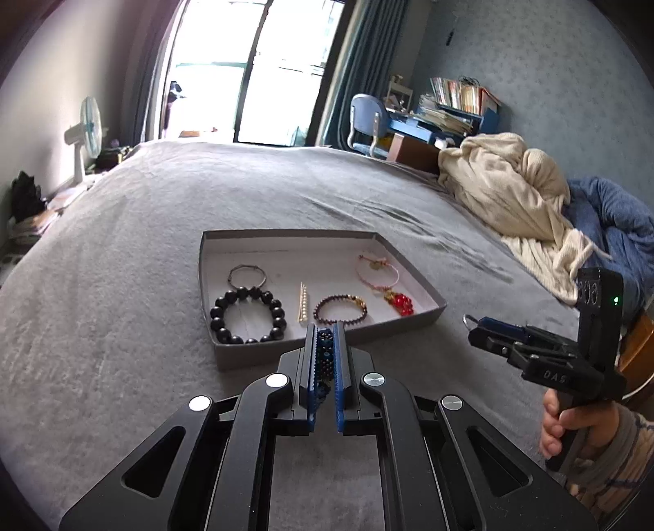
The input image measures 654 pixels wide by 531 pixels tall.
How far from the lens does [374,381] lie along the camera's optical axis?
3.07 inches

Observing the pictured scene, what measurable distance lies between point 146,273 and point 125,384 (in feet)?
0.509

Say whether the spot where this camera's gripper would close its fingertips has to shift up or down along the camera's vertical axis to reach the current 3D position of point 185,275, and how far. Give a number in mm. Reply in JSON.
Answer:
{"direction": "up", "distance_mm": 27}

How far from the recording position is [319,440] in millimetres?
166

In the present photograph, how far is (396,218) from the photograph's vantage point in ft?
2.069

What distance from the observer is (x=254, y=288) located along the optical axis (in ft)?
0.901

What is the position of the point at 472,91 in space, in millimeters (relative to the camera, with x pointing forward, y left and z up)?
(1247, -1051, 1289)

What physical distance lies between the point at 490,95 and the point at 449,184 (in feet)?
3.088

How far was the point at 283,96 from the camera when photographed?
2165mm

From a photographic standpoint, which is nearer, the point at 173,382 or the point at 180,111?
the point at 173,382

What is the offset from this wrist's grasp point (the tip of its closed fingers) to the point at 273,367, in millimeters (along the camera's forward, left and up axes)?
(84, 49, -54)

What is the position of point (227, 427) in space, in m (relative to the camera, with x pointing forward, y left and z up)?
(0.061, 0.030, -0.048)

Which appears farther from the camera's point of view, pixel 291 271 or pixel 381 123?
pixel 381 123

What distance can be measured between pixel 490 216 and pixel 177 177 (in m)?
1.168

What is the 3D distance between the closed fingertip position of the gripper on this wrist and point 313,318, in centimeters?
15.3

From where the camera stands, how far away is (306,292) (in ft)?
1.042

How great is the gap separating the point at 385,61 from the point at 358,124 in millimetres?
1195

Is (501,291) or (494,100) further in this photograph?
(494,100)

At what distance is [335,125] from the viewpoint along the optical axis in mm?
2155

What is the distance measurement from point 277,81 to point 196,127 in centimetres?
105.2

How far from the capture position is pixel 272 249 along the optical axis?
0.368m

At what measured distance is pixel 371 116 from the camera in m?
1.306

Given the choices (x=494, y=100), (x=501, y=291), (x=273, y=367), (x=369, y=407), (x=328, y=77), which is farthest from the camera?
(x=328, y=77)

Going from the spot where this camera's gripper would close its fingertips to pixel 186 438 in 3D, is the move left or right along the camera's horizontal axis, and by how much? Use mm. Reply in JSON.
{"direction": "left", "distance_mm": 37}

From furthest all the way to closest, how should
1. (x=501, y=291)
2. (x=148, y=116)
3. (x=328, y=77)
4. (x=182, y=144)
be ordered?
(x=328, y=77), (x=148, y=116), (x=182, y=144), (x=501, y=291)

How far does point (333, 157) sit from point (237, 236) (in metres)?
0.825

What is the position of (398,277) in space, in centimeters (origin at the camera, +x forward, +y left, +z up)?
(38.3, -11.1, -1.1)
